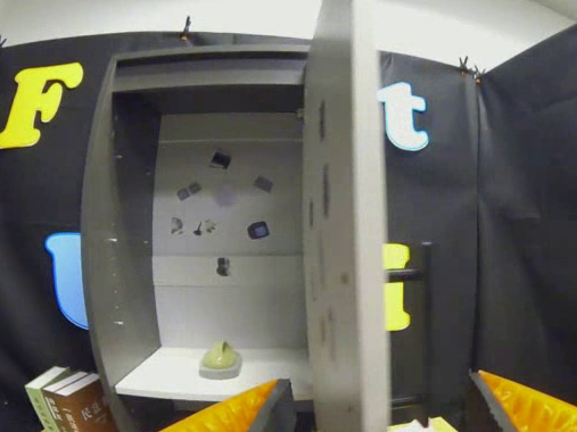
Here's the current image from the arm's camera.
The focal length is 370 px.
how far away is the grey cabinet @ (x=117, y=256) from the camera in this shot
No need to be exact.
About 25 inches
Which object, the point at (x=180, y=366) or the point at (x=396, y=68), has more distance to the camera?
The point at (x=396, y=68)
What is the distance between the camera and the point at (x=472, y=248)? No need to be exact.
About 45 inches
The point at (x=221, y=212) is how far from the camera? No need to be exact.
About 33 inches
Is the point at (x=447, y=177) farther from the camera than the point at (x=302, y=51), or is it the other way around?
The point at (x=447, y=177)
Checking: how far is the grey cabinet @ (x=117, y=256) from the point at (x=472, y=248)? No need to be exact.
About 42 inches
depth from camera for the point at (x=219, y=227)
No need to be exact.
About 33 inches
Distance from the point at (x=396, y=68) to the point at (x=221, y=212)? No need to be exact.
About 34 inches
